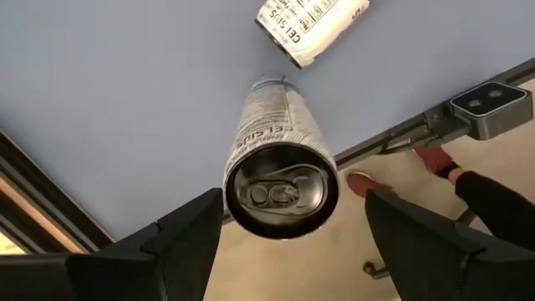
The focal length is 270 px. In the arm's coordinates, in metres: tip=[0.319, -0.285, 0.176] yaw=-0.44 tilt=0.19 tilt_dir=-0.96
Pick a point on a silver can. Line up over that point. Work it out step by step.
Silver can: pixel (280, 188)
Going straight down, the gripper lands at: (287, 183)
Offset right in the picture ~ -0.003 m
Offset up in the picture ~ -0.003 m
Picture right, in the arm's axes = (cos(yaw), sin(yaw)) = (cos(-0.44), sin(-0.44)) = (0.905, -0.426)
Picture up, in the arm's axes = (-sin(yaw), cos(yaw)) = (0.426, 0.905)
Move = offset right * picture right + offset up * picture up = -0.003 * (0.905, -0.426) + (-0.003) * (0.426, 0.905) = (-0.004, -0.001) m
Goal = tip + move = (0.319, -0.285) + (-0.004, -0.001) = (0.315, -0.286) m
Length of the move = sqrt((-0.004)**2 + (-0.001)**2) = 0.004 m
Lined up before moving (within 0.02 m)? 0.004 < 0.02, so yes
